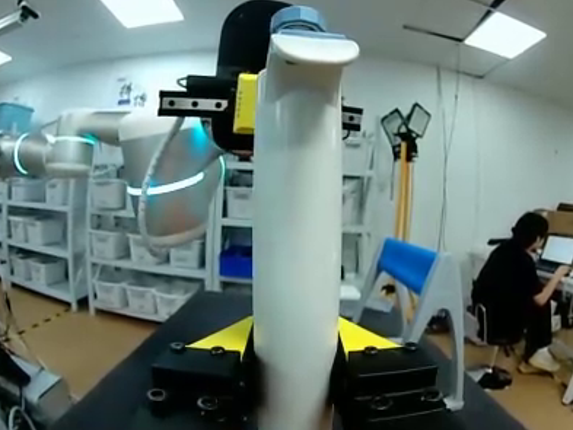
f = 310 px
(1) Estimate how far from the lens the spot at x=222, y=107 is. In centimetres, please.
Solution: Approximately 18.3 cm.
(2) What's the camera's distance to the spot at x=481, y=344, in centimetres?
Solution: Maybe 206.9 cm.
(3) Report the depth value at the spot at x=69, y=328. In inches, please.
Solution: I'd estimate 74.9 in.
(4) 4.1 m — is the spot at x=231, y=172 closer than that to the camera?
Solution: yes
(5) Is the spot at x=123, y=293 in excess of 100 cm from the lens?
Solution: yes
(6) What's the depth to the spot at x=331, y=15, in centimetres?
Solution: I'd estimate 212.3 cm.
